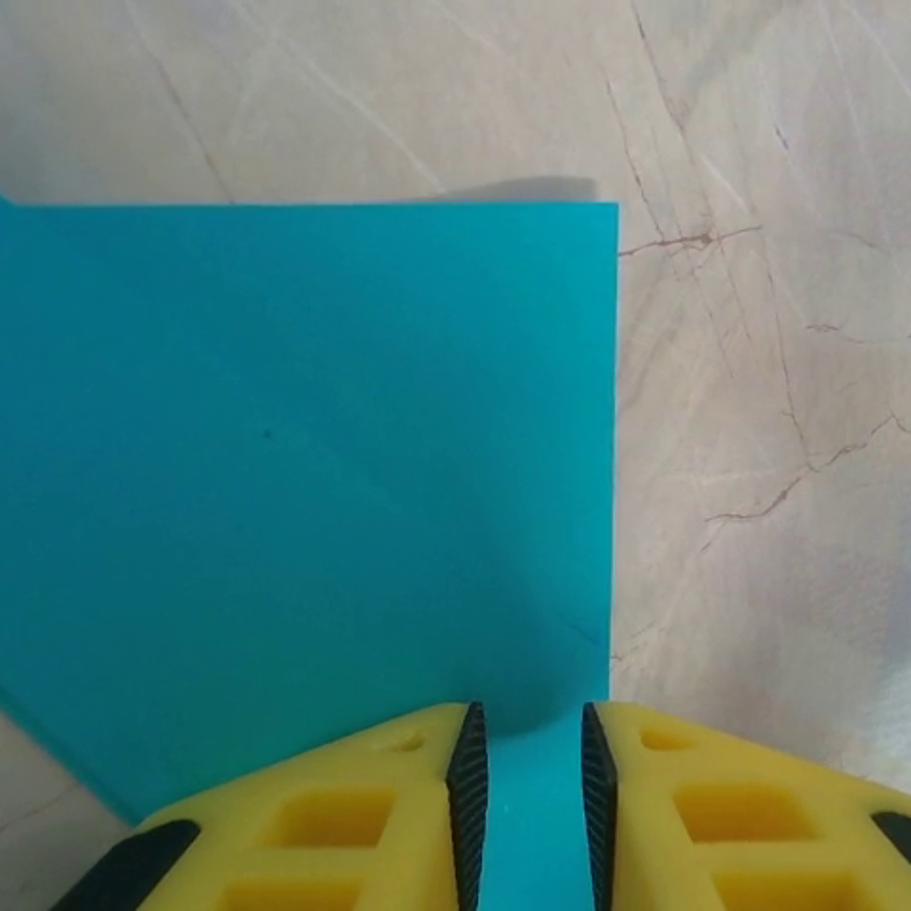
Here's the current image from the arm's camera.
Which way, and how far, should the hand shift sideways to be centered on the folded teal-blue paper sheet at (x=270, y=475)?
Left 2.4 cm.
